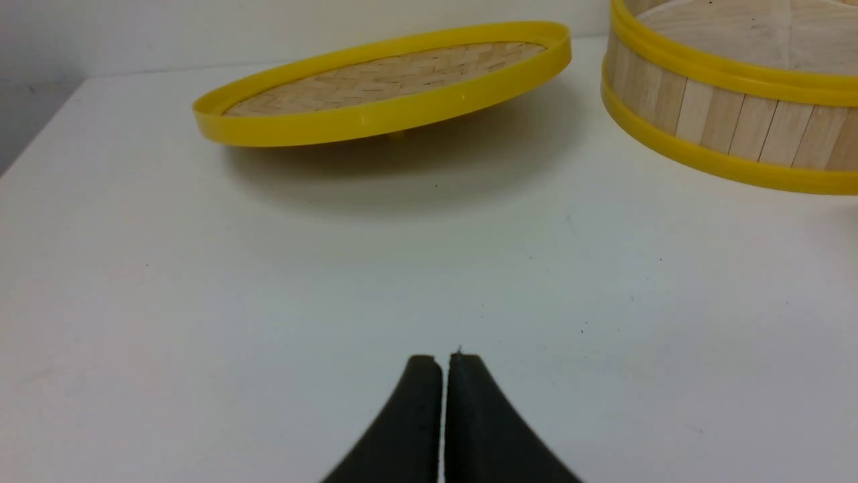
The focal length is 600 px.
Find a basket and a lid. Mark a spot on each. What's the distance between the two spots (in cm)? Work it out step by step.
Basket: at (717, 128), depth ≈ 34.1 cm
Lid: at (383, 88), depth ≈ 44.0 cm
Difference across the image ≈ 20.1 cm
Depth difference = 44.0 − 34.1 = 9.9 cm
Straight-line distance = √(difference across the image² + depth difference²) = √(20.1² + 9.9²) = 22.4 cm
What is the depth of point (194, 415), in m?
0.240
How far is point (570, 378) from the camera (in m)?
0.248
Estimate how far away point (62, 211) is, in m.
0.351
